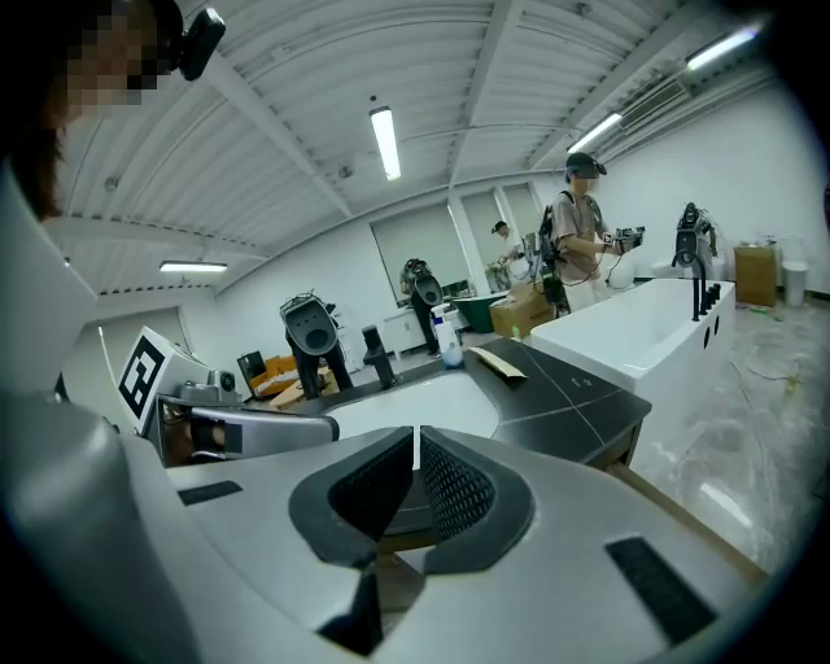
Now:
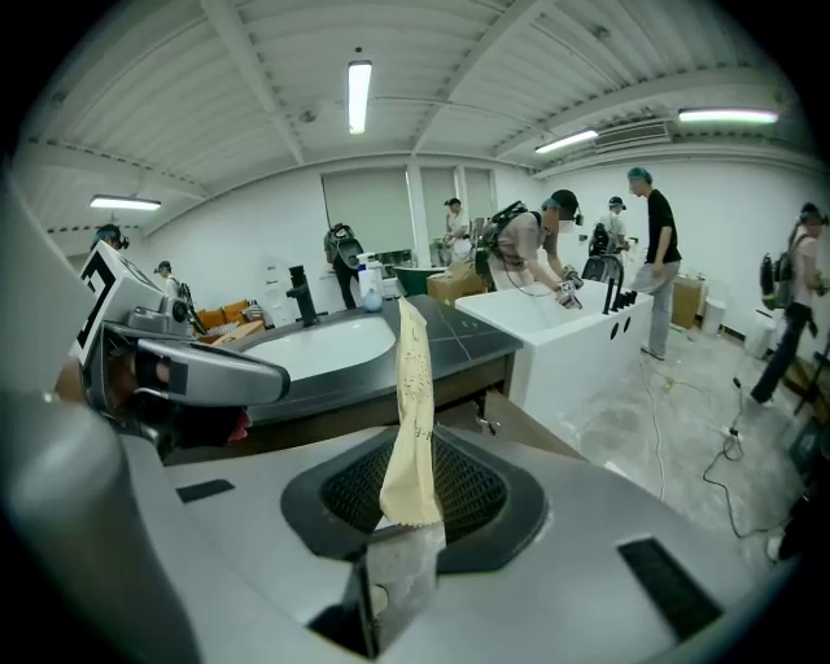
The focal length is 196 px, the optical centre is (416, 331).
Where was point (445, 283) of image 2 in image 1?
[510, 309]
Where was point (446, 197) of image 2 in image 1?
[492, 222]
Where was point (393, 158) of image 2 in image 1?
[433, 195]
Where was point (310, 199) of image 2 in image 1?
[364, 248]
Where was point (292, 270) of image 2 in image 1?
[365, 332]
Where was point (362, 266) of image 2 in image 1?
[438, 319]
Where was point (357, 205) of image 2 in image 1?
[409, 246]
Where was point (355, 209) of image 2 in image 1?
[408, 250]
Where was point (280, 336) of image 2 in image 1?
[358, 399]
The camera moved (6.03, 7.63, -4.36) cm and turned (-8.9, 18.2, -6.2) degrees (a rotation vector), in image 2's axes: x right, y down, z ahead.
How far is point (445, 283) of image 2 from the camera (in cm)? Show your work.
In image 1: (510, 309)
Lens distortion: small
Corrected for the turn = (510, 309) rotated by (8.9, -18.2, 6.2) degrees = (446, 287)
Parallax in y = 287 - 283 = 4 px, too small to triangulate
Depth ≈ 264.9 cm
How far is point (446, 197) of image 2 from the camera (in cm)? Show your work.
In image 1: (492, 222)
Lens distortion: too large to triangulate
Depth ≈ 352.6 cm
